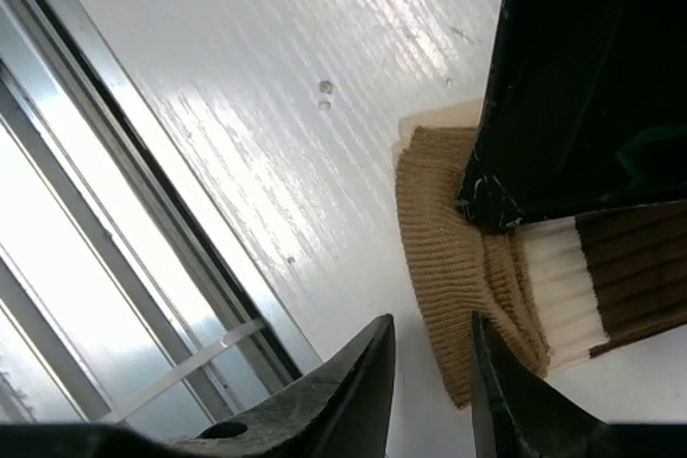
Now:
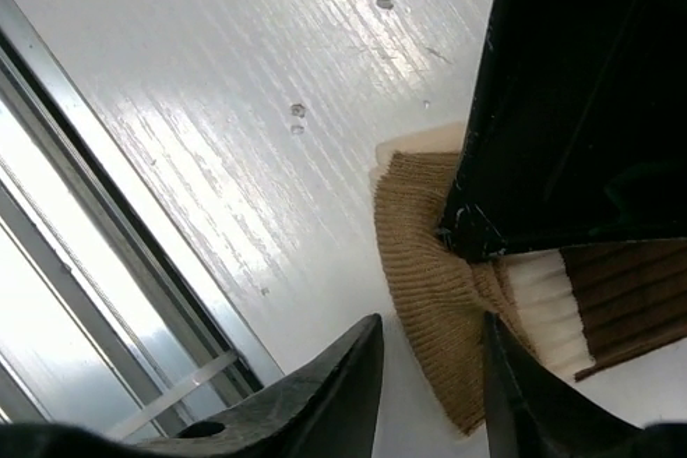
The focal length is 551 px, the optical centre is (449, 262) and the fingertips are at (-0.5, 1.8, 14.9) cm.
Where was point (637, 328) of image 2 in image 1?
[653, 306]
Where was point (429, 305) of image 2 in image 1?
[442, 280]
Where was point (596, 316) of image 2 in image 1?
[612, 292]
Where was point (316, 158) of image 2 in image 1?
[342, 133]
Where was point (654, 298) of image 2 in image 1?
[671, 277]
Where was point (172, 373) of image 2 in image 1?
[202, 335]
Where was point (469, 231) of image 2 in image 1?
[487, 201]
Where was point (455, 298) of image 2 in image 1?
[467, 275]
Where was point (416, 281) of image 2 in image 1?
[432, 253]
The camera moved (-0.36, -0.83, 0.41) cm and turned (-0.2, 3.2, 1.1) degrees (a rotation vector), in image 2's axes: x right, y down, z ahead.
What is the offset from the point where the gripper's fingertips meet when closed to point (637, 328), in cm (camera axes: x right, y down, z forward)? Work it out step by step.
Same point in image 1: (653, 306)
Lens distortion: small
With the camera's turn undone = (653, 306) rotated by (0.2, -3.2, -1.1) degrees = (619, 300)
Disparity in y = 300 - 328 = -28 px
Pixels from centre = 300 - 262 = 38 px
Depth = (focal length * move down - pixels from centre * move ahead) / disparity = (551 * (-0.83) - 38 * 0.41) / (-28) = (-457.33 - 15.58) / (-28) = -472.91 / (-28) = 16.9 cm
Right of the camera = (x - centre x) * depth / focal length = (637 - 449) * 16.9 / 551 = 5.8 cm
Down from the camera = (y - centre y) * depth / focal length = (328 - 262) * 16.9 / 551 = 2.0 cm
Offset = (right, down, depth) - fingertips = (5.8, 2.0, 16.9) - (-0.5, 1.8, 14.9) = (6.3, 0.2, 2.0) cm
If I closed now, would that point be between the fingertips? no
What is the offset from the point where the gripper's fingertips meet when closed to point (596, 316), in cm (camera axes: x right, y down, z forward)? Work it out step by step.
Same point in image 1: (612, 292)
Lens distortion: small
With the camera's turn undone = (612, 292) rotated by (0.2, -3.2, -1.1) degrees = (580, 287)
Disparity in y = 287 - 316 = -29 px
Pixels from centre = 287 - 262 = 25 px
Depth = (focal length * move down - pixels from centre * move ahead) / disparity = (551 * (-0.83) - 25 * 0.41) / (-29) = (-457.33 - 10.25) / (-29) = -467.58 / (-29) = 16.1 cm
Right of the camera = (x - centre x) * depth / focal length = (596 - 449) * 16.1 / 551 = 4.3 cm
Down from the camera = (y - centre y) * depth / focal length = (316 - 262) * 16.1 / 551 = 1.6 cm
Offset = (right, down, depth) - fingertips = (4.3, 1.6, 16.1) - (-0.5, 1.8, 14.9) = (4.8, -0.2, 1.2) cm
If I closed now, would that point be between the fingertips? maybe
